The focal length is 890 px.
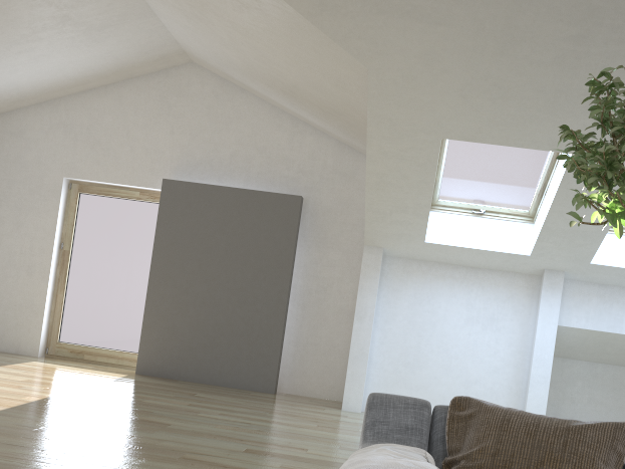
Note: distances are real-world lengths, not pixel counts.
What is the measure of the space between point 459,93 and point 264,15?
158 cm

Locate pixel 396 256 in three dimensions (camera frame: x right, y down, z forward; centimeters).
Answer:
(88, 24, 934)

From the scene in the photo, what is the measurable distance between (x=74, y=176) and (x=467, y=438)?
8837 mm

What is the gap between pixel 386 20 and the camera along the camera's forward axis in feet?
20.3

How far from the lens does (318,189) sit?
10.4m

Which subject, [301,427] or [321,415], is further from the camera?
[321,415]

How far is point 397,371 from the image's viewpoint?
9223mm

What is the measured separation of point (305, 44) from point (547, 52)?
1861 mm

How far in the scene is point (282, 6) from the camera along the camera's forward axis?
634 centimetres

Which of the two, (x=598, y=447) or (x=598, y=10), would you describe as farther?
(x=598, y=10)

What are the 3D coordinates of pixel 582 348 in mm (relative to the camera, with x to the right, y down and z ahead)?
(2929, 1240, 9555)

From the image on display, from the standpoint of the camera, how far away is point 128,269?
35.1 feet

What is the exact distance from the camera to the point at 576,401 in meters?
9.81

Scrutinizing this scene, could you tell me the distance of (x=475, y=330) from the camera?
918 cm

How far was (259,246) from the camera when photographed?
10.0 metres

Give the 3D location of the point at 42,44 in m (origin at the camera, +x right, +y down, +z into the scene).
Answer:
(-2.71, -1.90, 9.19)

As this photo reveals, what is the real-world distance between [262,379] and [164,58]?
12.5ft

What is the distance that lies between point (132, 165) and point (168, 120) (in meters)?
0.67

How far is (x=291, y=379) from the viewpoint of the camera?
400 inches

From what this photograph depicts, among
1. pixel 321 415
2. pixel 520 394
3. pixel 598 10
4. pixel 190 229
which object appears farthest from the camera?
pixel 190 229

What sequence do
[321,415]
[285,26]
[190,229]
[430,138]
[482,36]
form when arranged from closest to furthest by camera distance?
1. [482,36]
2. [285,26]
3. [430,138]
4. [321,415]
5. [190,229]

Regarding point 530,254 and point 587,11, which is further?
point 530,254

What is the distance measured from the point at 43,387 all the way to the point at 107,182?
3.62m
